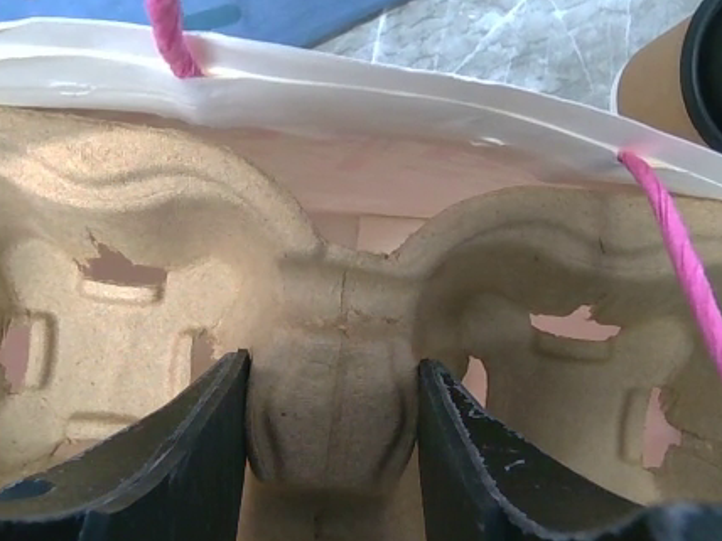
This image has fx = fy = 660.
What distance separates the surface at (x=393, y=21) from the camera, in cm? 36.0 cm
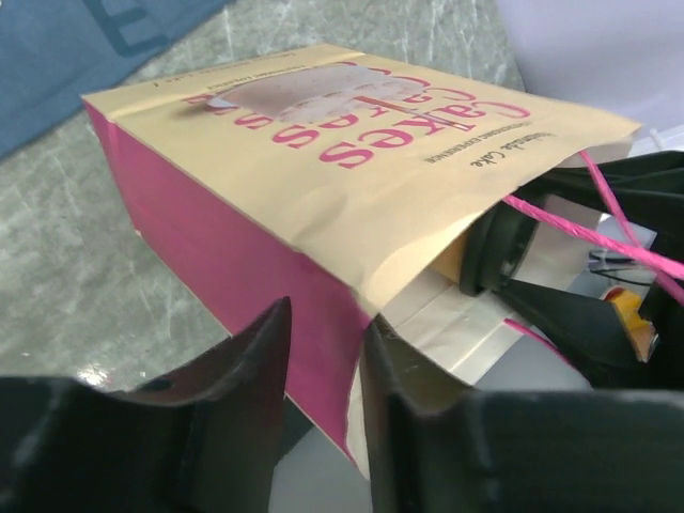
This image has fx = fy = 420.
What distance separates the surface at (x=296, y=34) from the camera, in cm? 43.1 cm
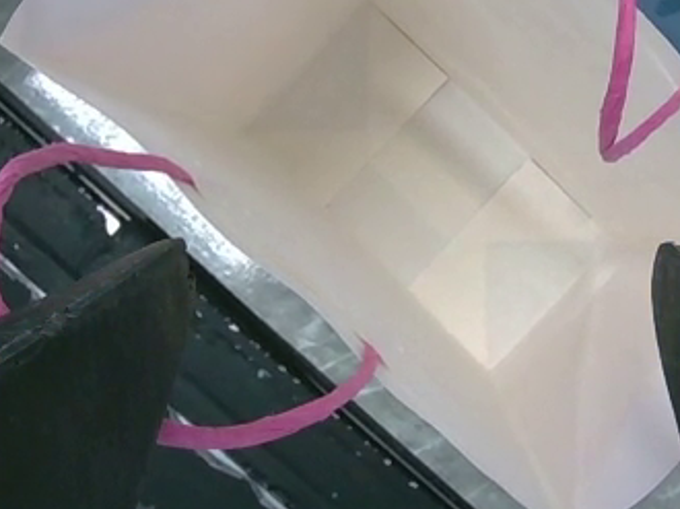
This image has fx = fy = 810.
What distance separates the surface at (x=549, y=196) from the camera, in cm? 47.7 cm
